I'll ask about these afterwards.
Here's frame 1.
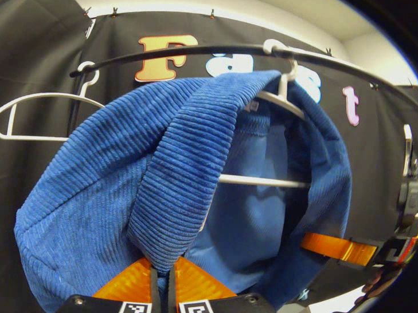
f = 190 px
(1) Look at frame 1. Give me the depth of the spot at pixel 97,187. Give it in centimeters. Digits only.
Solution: 9.0
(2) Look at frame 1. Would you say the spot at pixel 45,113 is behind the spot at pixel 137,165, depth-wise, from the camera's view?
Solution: yep
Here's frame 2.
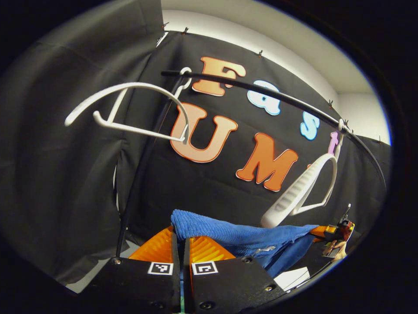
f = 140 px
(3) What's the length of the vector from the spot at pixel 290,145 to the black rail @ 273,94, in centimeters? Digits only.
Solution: 65.3
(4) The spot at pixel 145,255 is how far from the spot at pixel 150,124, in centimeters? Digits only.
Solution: 72.6
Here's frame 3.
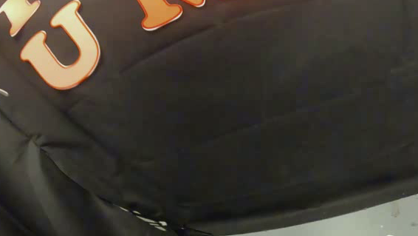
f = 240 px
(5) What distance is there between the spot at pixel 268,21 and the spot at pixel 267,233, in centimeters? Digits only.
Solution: 123.7
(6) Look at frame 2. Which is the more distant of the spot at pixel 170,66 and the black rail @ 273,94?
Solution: spot at pixel 170,66
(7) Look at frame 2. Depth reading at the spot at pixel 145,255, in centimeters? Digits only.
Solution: 7.0
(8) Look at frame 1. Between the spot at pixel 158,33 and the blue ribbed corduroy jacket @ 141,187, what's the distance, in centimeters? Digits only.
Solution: 92.5
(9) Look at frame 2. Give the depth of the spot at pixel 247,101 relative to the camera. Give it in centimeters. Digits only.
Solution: 68.0
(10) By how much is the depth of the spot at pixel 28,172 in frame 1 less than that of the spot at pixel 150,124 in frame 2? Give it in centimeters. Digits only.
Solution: 27.1
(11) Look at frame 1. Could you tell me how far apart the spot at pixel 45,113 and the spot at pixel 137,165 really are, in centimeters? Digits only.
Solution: 71.3
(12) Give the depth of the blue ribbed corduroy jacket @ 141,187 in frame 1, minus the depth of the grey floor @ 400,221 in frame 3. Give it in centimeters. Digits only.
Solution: -74.3
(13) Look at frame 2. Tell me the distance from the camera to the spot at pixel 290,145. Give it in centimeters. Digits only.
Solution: 74.8
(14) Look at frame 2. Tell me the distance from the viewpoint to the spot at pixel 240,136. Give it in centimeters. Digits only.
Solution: 71.8
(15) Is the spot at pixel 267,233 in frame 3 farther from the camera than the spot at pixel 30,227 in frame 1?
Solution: yep
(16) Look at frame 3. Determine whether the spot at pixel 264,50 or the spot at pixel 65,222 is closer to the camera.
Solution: spot at pixel 264,50
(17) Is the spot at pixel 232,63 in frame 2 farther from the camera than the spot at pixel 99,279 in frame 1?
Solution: yep
